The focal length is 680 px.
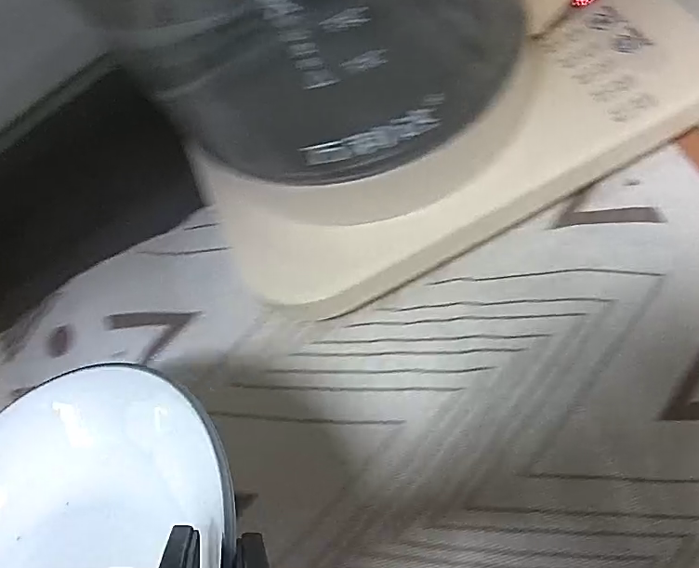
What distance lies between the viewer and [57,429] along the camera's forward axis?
0.627ft

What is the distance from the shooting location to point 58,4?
1.017ft

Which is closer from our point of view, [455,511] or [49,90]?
[455,511]

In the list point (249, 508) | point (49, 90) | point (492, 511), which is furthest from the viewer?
point (49, 90)

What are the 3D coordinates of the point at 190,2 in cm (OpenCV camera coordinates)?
(-3.9, -7.5, 16.9)

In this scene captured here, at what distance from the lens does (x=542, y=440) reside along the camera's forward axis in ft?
0.730

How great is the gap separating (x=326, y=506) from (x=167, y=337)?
10.3 cm

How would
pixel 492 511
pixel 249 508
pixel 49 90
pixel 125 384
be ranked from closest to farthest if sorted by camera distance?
1. pixel 125 384
2. pixel 492 511
3. pixel 249 508
4. pixel 49 90

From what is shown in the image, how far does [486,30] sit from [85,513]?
0.190 meters

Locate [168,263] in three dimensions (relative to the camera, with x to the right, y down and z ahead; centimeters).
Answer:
(-8.1, -1.0, 30.6)

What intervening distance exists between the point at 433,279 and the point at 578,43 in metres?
0.118

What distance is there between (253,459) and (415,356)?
72 mm

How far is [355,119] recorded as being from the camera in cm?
20.5

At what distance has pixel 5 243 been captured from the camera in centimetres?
35.5

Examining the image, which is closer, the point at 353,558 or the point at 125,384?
the point at 125,384

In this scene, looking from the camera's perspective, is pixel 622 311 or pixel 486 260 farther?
pixel 486 260

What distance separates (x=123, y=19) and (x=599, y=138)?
0.168 metres

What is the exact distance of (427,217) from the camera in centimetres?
25.1

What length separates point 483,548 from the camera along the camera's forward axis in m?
0.211

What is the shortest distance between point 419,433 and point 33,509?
0.131 meters

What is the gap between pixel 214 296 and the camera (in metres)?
0.290

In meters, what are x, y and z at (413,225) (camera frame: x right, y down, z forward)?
(0.023, -0.021, 0.252)

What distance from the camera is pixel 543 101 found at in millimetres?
258
